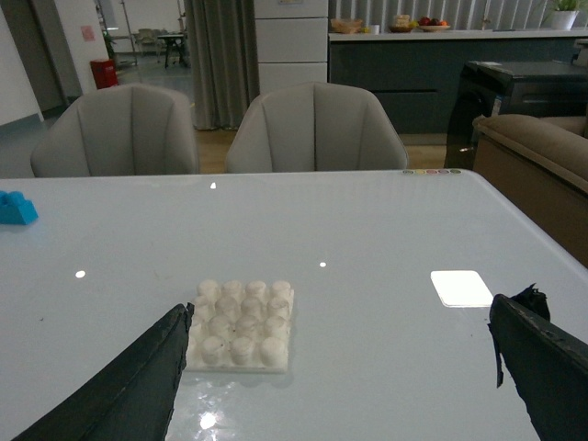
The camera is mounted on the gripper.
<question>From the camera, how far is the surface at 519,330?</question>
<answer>86 mm</answer>
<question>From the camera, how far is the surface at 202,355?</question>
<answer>408 mm</answer>
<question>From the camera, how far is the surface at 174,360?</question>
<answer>89 mm</answer>
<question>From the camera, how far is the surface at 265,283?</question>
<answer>492 mm</answer>
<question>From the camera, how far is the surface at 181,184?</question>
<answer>852 mm</answer>
